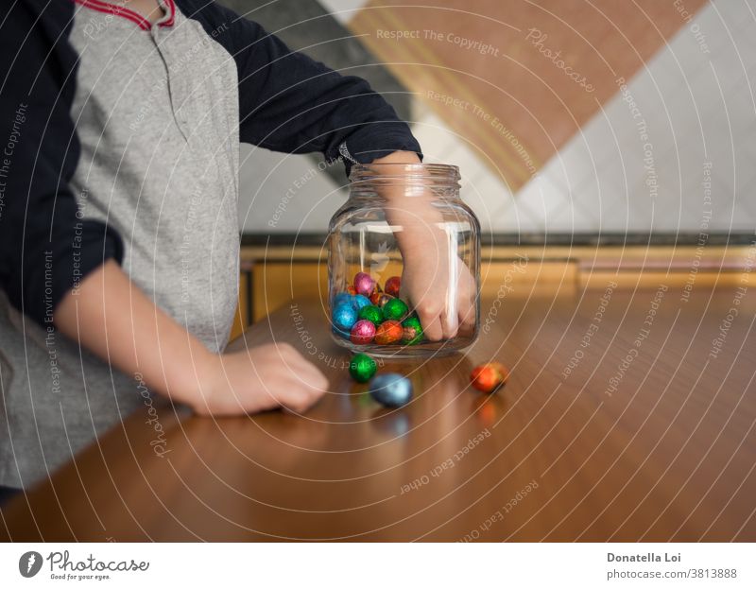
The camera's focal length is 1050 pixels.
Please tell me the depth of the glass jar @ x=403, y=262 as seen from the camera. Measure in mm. 836mm
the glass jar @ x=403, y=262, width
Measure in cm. 12.0cm
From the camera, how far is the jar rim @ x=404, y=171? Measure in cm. 81.5cm
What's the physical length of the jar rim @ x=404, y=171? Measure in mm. 84mm
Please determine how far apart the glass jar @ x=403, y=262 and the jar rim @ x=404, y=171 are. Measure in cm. 7.3cm
